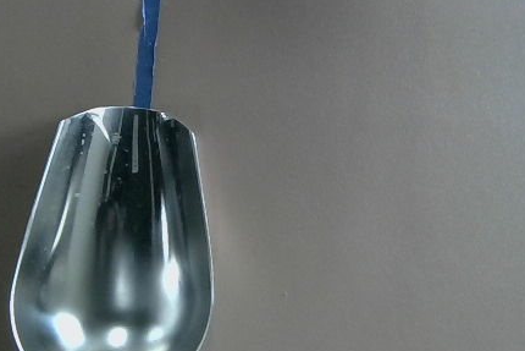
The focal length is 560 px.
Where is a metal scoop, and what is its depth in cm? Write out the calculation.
Pixel: (112, 295)
Edge pixels: (19, 256), (211, 306)
Apparent span = √((211 - 19)² + (306 - 256)²) = 198 px
Real span ≈ 9.9 cm
Depth = focal length · real span / apparent span = 560 · 9.9 / 198 = 28.0 cm
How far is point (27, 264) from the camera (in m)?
0.282
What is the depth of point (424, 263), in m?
0.316
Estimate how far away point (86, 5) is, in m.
0.313
